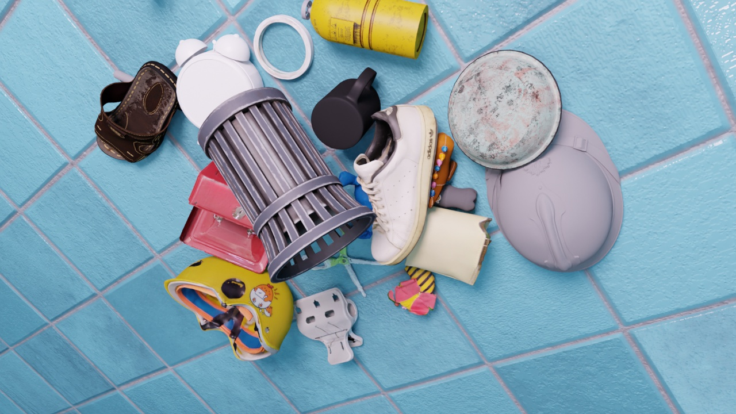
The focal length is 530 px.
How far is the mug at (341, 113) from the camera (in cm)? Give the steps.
Edges: (313, 130), (376, 73)
Physical size parallel to the image plane: about 12.1 cm
Size in the image = sqrt((376 - 313)^2 + (130 - 73)^2) = 85 px
Depth = focal length * physical size / size in the image = 530 * 12.1 / 85 = 75.4 cm
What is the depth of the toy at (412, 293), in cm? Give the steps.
Edges: (412, 266), (412, 313)
Physical size parallel to the image plane: about 8.1 cm
Size in the image = 313 - 266 = 47 px
Depth = focal length * physical size / size in the image = 530 * 8.1 / 47 = 91.3 cm
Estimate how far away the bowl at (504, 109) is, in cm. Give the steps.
Edges: (504, 50), (504, 169)
Physical size parallel to the image plane: about 15.7 cm
Size in the image = 169 - 50 = 119 px
Depth = focal length * physical size / size in the image = 530 * 15.7 / 119 = 69.9 cm
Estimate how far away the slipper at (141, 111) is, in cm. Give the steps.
Edges: (144, 64), (143, 158)
Physical size parallel to the image plane: about 15.9 cm
Size in the image = sqrt((144 - 143)^2 + (158 - 64)^2) = 94 px
Depth = focal length * physical size / size in the image = 530 * 15.9 / 94 = 89.6 cm
